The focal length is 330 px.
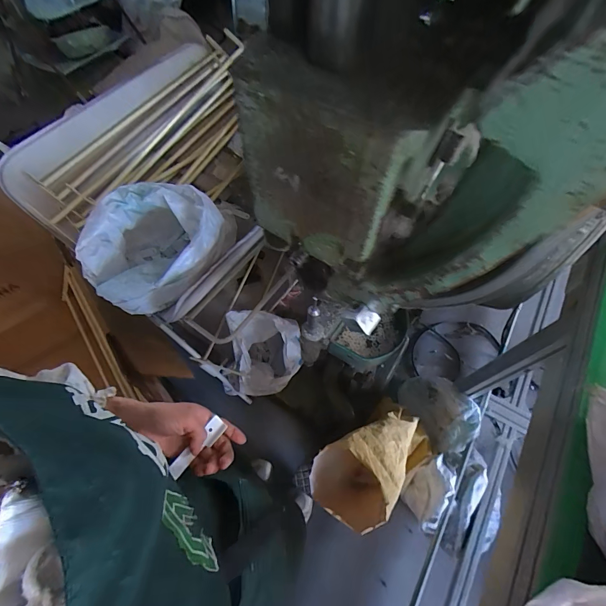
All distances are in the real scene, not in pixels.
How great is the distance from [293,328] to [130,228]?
59.9 centimetres

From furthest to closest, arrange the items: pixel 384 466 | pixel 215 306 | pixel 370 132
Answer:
pixel 215 306, pixel 384 466, pixel 370 132

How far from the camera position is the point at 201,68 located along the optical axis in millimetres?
1156

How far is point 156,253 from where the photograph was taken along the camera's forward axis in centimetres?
85.3

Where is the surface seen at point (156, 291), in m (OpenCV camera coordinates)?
(-0.303, -0.025, 0.692)

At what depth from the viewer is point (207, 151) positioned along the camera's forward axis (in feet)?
3.502

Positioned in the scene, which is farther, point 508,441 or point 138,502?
point 508,441

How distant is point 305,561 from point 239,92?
1.497m

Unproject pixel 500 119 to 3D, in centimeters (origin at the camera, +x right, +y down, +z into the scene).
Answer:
(7.1, -6.5, 11.9)

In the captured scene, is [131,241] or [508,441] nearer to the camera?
[131,241]

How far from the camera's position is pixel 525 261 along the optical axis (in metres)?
0.175

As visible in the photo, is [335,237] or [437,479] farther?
[437,479]

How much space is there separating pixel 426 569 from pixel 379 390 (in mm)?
583

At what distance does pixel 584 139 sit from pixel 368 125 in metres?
0.078

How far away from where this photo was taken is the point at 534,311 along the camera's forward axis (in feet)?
4.481

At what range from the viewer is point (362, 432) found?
1.039m

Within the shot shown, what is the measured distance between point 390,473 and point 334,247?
95.7cm

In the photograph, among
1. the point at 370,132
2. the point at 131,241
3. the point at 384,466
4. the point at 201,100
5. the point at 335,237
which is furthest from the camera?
the point at 201,100

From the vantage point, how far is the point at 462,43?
0.569 feet

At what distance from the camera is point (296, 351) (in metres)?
1.215

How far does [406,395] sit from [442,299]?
4.232ft

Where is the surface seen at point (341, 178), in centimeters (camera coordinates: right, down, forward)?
(2.0, -6.6, 17.6)

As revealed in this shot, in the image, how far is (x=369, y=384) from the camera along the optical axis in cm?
122.4
